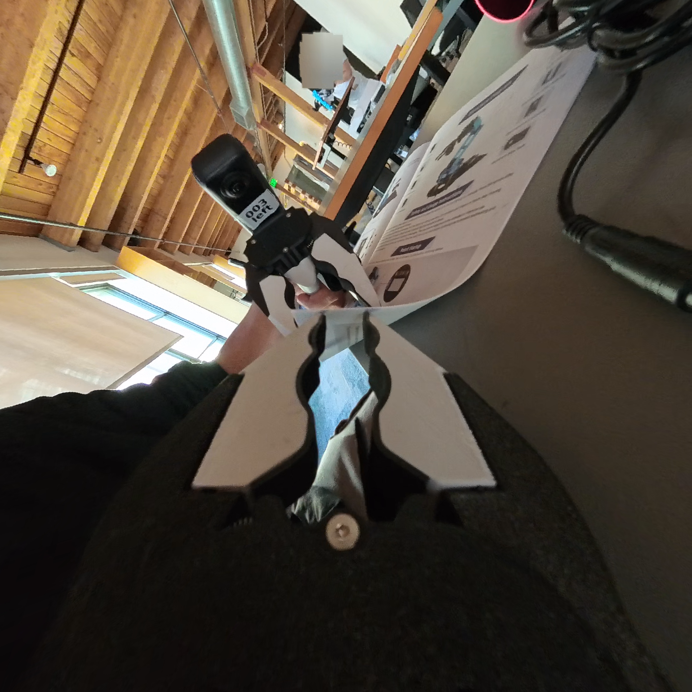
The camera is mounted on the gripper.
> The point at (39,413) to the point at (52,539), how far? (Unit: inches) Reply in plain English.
Looks like 6.2 in.
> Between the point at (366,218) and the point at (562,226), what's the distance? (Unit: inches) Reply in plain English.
58.8 in or so.
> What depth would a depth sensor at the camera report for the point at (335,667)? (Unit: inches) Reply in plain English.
It's 1.5 in away.
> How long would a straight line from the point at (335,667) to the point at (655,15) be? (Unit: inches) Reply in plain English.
About 9.2 in.
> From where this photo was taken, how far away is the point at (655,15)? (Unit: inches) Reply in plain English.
It's roughly 4.7 in from the lens.
